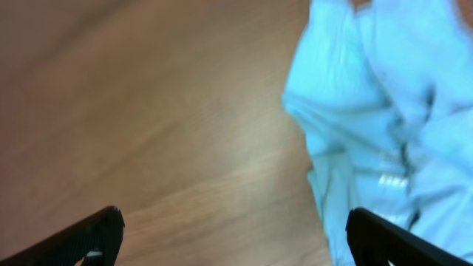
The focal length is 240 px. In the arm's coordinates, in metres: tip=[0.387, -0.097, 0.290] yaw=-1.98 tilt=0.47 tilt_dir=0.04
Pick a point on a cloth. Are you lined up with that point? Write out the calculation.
Cloth: at (378, 95)
Where the gripper would land: (275, 151)
Error right in the image ≈ 0.152 m
Error up in the image ≈ 0.088 m
Image right, in the arm's axes = (cos(yaw), sin(yaw)) = (cos(-1.98), sin(-1.98)) = (-0.398, -0.917)
Image up, in the arm's axes = (-sin(yaw), cos(yaw)) = (0.917, -0.398)
Move = error right × image right + error up × image up = 0.152 × (-0.398, -0.917) + 0.088 × (0.917, -0.398) = (0.020, -0.174) m
Target = tip + move = (0.387, -0.097) + (0.020, -0.174) = (0.407, -0.271) m
Distance to move = √(0.020² + (-0.174)²) = 0.175 m
Lined up (within 0.02 m)? 0.175 ≥ 0.02, so no
